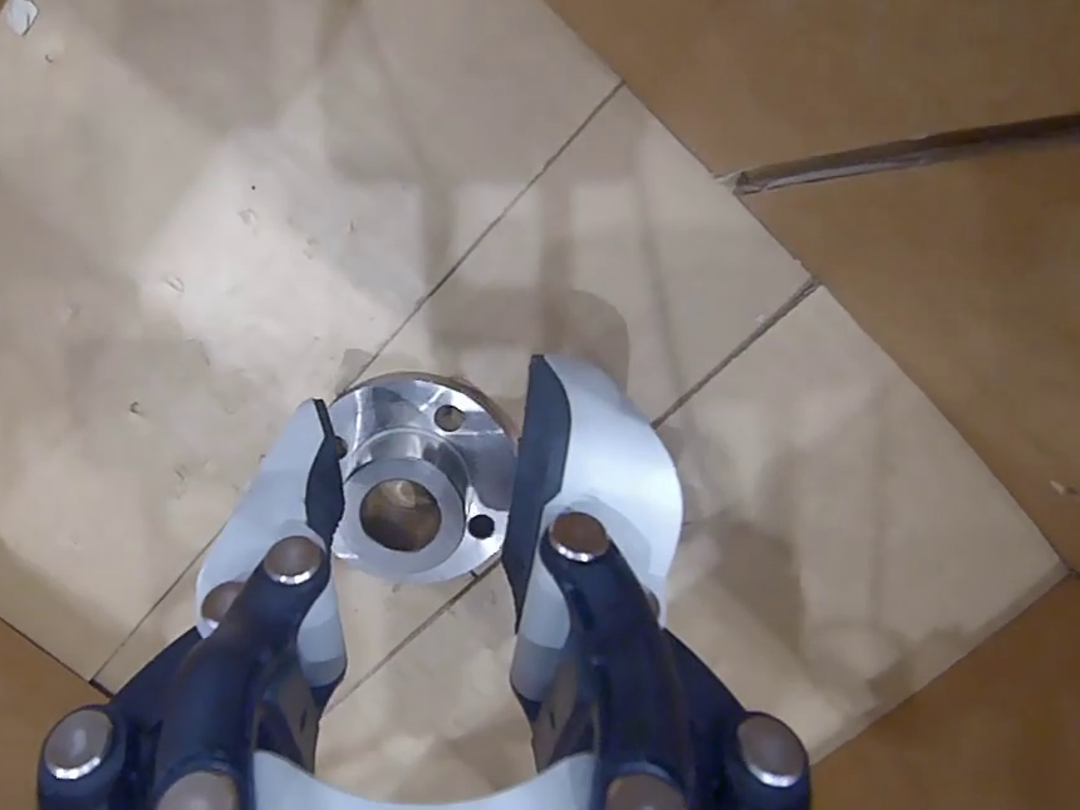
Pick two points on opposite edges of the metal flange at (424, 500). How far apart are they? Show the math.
True size ≈ 5.4 cm
Endpoints: (420, 373), (428, 582)
Size in pixels = √((428 − 420)² + (582 − 373)²) = 209 px
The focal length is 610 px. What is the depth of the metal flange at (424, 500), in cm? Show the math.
Distance = focal length × true size / size in pixels = 610 × 5.4 / 209 = 15.8 cm
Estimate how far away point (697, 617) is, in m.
0.167
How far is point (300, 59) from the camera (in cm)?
13.2
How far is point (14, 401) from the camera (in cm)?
16.0
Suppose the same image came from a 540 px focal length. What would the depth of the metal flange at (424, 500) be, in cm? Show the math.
Distance = focal length × true size / size in pixels = 540 × 5.4 / 209 = 14.0 cm
